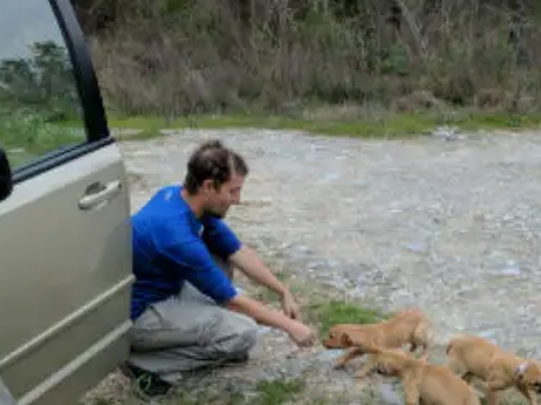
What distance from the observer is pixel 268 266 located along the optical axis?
564 cm

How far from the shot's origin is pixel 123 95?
1169cm

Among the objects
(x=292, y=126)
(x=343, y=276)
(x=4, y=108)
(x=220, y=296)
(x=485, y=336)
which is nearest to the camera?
(x=4, y=108)

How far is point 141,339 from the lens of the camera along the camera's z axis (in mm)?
3872

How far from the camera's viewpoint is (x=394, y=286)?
208 inches

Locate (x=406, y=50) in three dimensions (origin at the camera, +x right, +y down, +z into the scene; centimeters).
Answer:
(158, -178, 1211)

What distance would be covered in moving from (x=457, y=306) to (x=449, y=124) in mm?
5184

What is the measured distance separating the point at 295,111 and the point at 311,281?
603 cm

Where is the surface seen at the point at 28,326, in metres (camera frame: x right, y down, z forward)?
(-0.64, 0.33, 2.86)

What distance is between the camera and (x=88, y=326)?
3.18 metres

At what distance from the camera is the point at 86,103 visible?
329 centimetres

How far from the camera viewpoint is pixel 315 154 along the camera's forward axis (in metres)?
8.71

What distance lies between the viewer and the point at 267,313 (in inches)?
146

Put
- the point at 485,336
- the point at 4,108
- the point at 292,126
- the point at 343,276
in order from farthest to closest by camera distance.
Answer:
the point at 292,126 > the point at 343,276 > the point at 485,336 > the point at 4,108

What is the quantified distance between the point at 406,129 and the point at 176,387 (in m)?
6.05

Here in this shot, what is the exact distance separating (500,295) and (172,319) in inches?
76.8

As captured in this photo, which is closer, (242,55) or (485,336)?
(485,336)

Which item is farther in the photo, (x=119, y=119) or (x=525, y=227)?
(x=119, y=119)

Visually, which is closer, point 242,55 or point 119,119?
point 119,119

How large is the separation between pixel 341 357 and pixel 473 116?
6.58 metres

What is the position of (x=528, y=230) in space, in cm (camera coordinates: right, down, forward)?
(155, 17, 618)

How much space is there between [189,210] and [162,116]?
24.3 feet

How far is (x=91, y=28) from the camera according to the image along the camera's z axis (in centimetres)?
1525
